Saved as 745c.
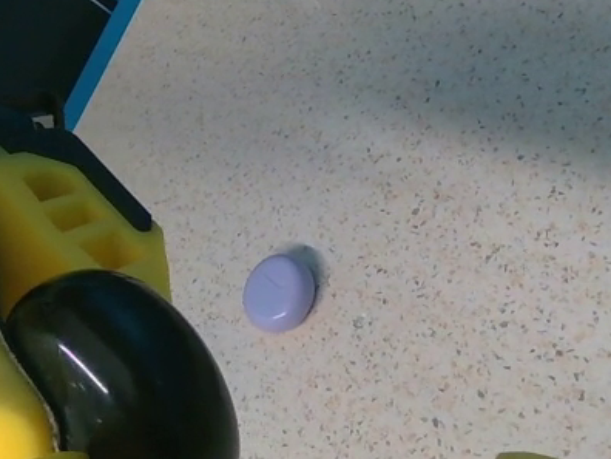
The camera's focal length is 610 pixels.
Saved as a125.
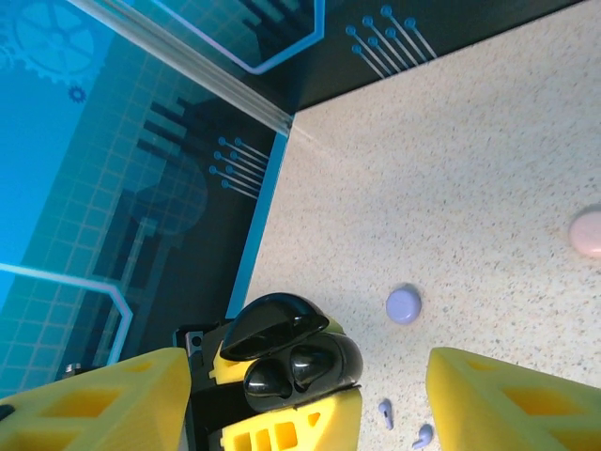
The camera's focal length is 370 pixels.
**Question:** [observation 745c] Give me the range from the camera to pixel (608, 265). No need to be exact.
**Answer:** 28 cm

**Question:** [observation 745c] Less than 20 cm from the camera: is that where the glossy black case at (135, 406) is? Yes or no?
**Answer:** yes

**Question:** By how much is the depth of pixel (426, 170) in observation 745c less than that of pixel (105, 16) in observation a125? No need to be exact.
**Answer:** 34 cm

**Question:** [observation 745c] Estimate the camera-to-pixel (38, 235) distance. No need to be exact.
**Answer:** 12 cm

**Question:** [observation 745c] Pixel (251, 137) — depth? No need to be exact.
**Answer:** 47 cm

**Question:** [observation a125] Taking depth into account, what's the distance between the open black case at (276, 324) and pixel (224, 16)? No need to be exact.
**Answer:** 70 cm

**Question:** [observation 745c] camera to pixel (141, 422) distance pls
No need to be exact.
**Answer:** 9 cm

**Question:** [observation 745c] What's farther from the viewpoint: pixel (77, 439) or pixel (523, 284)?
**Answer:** pixel (523, 284)

